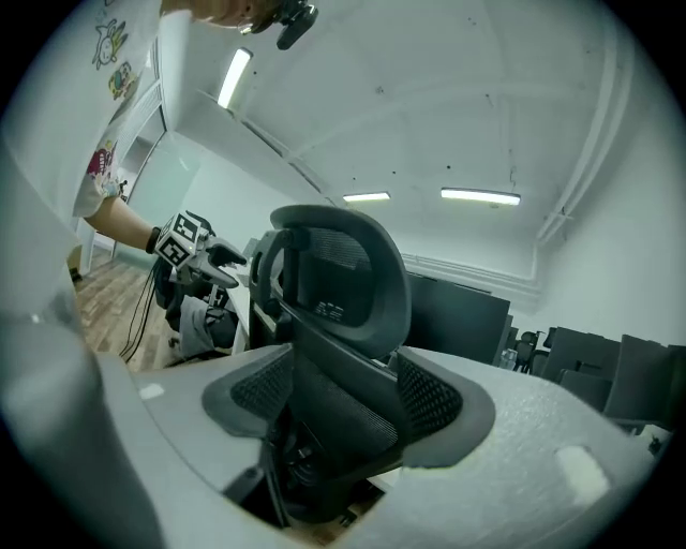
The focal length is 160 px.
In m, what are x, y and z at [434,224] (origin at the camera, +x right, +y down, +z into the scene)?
(1.815, -0.916, 2.930)

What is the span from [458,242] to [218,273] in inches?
132.61

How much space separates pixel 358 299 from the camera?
0.643ft

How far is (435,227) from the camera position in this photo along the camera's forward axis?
2.91m

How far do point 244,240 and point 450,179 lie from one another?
393.5 centimetres

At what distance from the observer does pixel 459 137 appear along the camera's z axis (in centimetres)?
147.2

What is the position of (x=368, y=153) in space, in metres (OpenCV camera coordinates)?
(0.420, -2.015, 2.432)

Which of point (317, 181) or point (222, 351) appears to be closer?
point (222, 351)

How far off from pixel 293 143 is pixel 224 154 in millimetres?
1362

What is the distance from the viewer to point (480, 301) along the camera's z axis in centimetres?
44.7

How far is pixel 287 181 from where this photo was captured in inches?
129.98

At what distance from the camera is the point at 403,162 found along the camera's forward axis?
2.31 meters

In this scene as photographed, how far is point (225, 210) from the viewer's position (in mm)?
2567

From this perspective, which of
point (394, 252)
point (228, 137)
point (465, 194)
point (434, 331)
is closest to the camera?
point (394, 252)

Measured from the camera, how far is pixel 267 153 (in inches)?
110.99

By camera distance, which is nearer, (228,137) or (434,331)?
(434,331)

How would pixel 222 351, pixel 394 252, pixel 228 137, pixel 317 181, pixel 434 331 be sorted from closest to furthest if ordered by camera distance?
pixel 394 252
pixel 434 331
pixel 222 351
pixel 228 137
pixel 317 181

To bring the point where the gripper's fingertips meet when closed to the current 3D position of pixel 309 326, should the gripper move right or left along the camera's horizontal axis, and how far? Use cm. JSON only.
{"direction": "left", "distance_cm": 3.6}

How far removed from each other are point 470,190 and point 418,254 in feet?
5.31

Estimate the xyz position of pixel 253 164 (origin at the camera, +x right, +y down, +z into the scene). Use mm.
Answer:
(-1838, -2155, 2700)

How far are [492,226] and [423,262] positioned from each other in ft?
4.71

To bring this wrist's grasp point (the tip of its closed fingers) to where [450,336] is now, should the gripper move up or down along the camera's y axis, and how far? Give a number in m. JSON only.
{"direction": "down", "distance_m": 0.170}

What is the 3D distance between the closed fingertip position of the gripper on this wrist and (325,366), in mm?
84

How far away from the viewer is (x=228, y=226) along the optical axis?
2.68 meters

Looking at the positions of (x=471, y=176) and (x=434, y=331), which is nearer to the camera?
(x=434, y=331)

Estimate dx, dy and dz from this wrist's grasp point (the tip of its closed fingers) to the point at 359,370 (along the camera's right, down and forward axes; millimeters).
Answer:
(23, 46, 38)

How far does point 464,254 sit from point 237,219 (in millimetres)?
4339
